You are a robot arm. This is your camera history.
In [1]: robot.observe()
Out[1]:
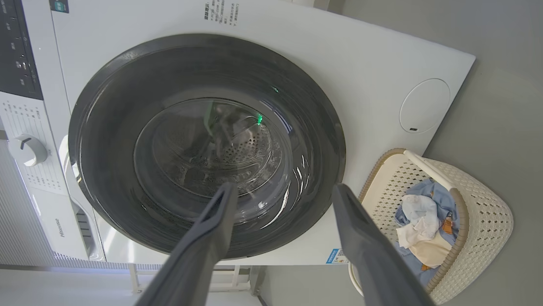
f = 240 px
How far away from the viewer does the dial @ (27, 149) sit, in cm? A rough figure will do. 38
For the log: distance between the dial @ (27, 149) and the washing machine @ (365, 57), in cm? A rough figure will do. 56
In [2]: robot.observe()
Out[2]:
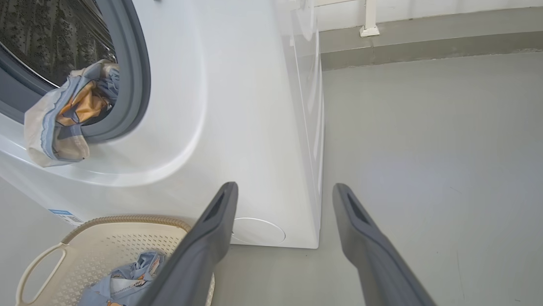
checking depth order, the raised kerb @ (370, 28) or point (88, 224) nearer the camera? point (88, 224)
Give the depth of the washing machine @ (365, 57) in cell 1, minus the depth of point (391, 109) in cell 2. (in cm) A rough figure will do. -29
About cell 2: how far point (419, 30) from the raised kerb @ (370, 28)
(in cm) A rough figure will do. 17
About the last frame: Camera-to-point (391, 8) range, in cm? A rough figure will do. 87
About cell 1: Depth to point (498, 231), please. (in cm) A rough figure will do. 31
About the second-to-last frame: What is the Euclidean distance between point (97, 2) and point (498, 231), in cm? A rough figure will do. 60
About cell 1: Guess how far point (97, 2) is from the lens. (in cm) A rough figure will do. 29
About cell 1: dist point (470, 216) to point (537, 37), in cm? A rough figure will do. 29
